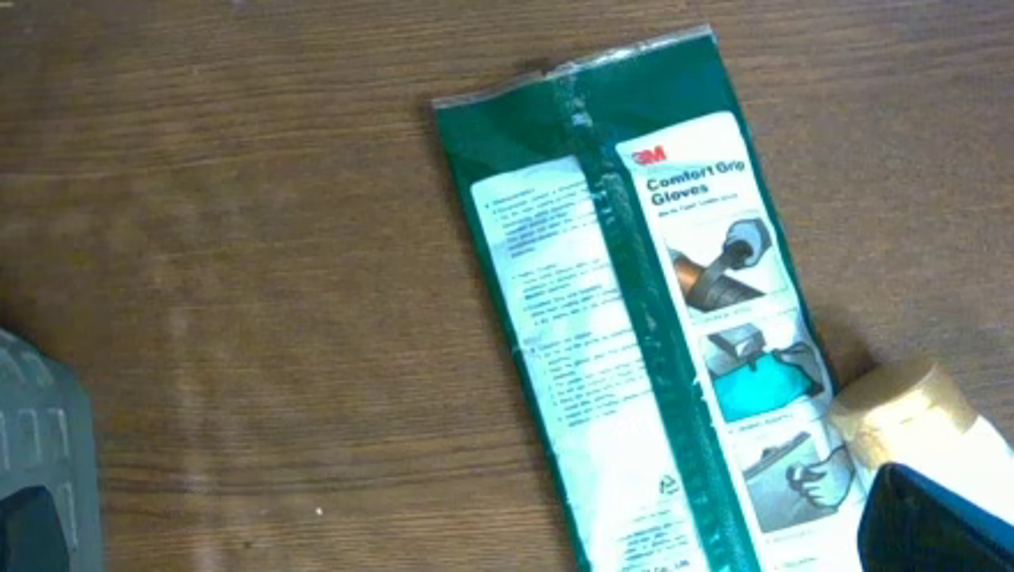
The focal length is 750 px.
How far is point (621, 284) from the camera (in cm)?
33.7
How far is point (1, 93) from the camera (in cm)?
38.9
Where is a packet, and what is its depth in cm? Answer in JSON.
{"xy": [630, 238], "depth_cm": 33.9}
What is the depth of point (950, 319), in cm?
33.8
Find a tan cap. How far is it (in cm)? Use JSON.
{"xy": [899, 411], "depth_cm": 29.4}
